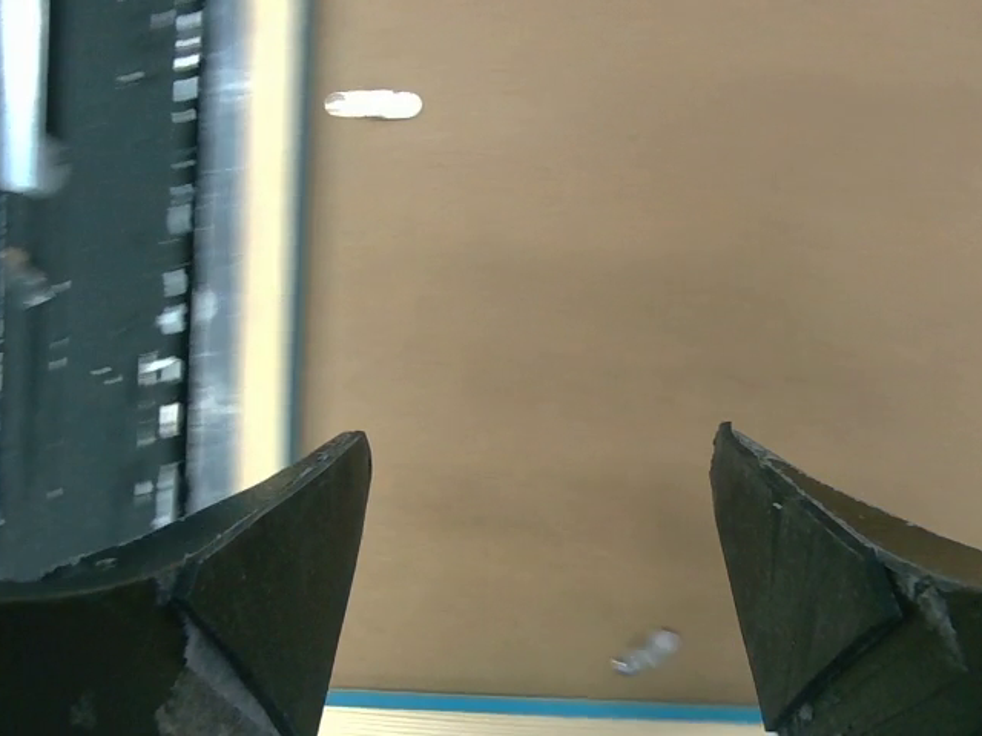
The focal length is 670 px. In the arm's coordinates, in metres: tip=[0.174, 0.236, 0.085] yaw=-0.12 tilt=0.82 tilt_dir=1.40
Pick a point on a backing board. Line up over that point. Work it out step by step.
Backing board: at (668, 276)
Spot straight below the gripper: (530, 406)
Gap right in the image ~ 0.045 m
Gap up in the image ~ 0.042 m
Image right, in the arm's axes = (cos(yaw), sin(yaw)) = (cos(-0.12), sin(-0.12)) = (0.993, -0.120)
Image up, in the arm's axes = (-sin(yaw), cos(yaw)) = (0.120, 0.993)
Move = gap right * image right + gap up * image up = 0.045 * (0.993, -0.120) + 0.042 * (0.120, 0.993) = (0.050, 0.036) m
Goal = tip + move = (0.174, 0.236) + (0.050, 0.036) = (0.224, 0.272) m
Length of the move = sqrt(0.050**2 + 0.036**2) = 0.062 m
Lined up before the move (within 0.02 m)? 0.062 >= 0.02, so no
